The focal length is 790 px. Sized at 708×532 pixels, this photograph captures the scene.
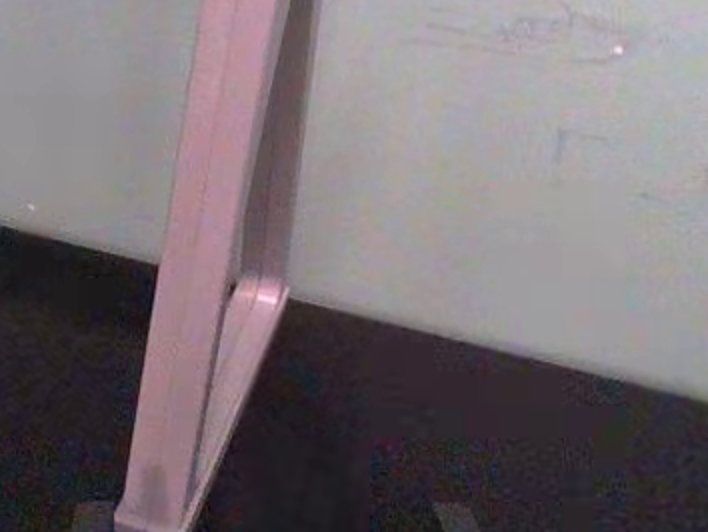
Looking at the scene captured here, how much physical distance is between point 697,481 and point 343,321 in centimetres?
16.9

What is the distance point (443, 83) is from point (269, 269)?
0.377ft

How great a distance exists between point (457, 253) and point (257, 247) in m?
0.098

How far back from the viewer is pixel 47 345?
0.338 meters

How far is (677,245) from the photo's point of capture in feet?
1.243

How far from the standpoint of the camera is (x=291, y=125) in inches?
12.36

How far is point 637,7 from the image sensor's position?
13.10 inches

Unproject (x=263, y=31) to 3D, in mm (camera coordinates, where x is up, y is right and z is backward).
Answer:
(63, -25, -212)

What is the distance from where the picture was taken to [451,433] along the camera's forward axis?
34.7 centimetres

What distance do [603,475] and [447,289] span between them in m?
0.111

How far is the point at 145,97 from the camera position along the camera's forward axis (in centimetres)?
37.5

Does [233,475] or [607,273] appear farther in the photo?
[607,273]

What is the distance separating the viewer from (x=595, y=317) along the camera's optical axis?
400 mm

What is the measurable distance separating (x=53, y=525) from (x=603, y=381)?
0.872ft

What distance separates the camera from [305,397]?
344 millimetres

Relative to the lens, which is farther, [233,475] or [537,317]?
[537,317]

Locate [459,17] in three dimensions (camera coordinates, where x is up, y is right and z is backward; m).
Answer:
(0.104, 0.043, -0.341)

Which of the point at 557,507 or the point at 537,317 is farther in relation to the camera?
the point at 537,317

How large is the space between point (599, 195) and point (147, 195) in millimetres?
218

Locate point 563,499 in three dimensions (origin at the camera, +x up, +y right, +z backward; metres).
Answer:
(-0.094, 0.082, -0.328)

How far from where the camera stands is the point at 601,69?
346 millimetres
